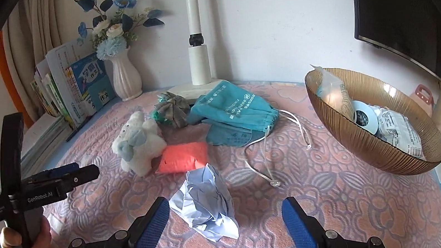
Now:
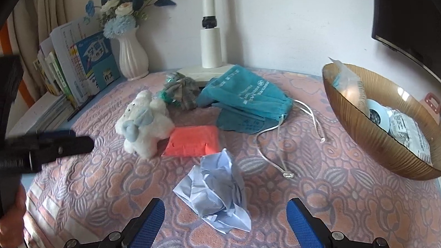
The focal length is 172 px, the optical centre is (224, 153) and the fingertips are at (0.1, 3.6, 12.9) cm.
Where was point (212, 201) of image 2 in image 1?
[199, 212]
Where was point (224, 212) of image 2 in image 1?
[213, 222]
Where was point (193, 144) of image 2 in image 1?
[184, 160]
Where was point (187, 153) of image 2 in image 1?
[179, 169]
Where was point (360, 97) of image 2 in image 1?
[343, 100]
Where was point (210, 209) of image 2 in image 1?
[199, 220]
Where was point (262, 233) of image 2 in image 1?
[251, 240]
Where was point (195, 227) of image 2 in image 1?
[188, 237]
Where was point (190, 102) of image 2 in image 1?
[181, 120]
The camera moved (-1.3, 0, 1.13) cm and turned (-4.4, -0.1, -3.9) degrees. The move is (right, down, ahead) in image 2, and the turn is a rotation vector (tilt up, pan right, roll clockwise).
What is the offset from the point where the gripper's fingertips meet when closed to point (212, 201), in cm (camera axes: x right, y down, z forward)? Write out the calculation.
Match in image 1: (199, 212)
Lens distortion: small
Without the rotation = (199, 212) rotated by (4.4, 0.1, 3.9) degrees = (196, 196)
Shift in x = 196 - 212 = -16 px
Pixels from centre = 196 - 224 = -28 px
Depth = (focal length * move right - pixels from centre * move ahead) / shift = (172 * (-1.3) - (-28) * 1.13) / (-16) = (-223.6 - (-31.64)) / (-16) = -191.96 / (-16) = 12.0 cm
Right of the camera: about -0.8 cm
Down from the camera: about 3.5 cm
Offset = (right, down, depth) - fingertips = (-0.8, 3.5, 12.0) - (0.1, 3.6, 12.9) = (-0.9, -0.1, -0.9) cm
Between the fingers? yes
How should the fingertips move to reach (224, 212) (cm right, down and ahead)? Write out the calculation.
Match in image 1: (213, 222)
Lens distortion: too large to triangulate
Depth by eye: about 12.6 cm
Right of the camera: about 0.1 cm
Down from the camera: about 4.6 cm
Offset = (right, down, depth) - fingertips = (0.1, 4.6, 12.6) - (0.1, 3.6, 12.9) = (0.0, 1.0, -0.3) cm
Between the fingers? yes
